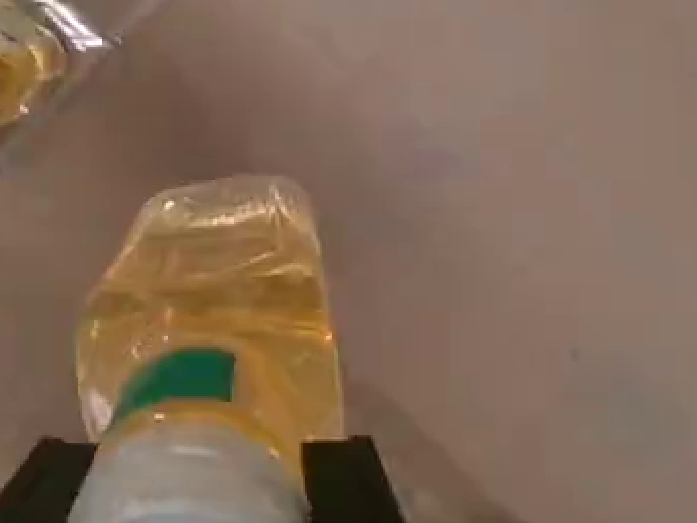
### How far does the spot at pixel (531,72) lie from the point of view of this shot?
About 0.458 meters from the camera.

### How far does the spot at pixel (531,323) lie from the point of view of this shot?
About 0.508 meters from the camera.

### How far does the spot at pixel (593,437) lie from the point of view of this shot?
About 0.537 meters from the camera.

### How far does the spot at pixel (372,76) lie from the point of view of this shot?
About 0.453 meters from the camera.

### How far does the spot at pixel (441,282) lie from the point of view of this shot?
About 0.496 meters from the camera.

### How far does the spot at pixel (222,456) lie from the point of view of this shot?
About 0.113 meters from the camera.

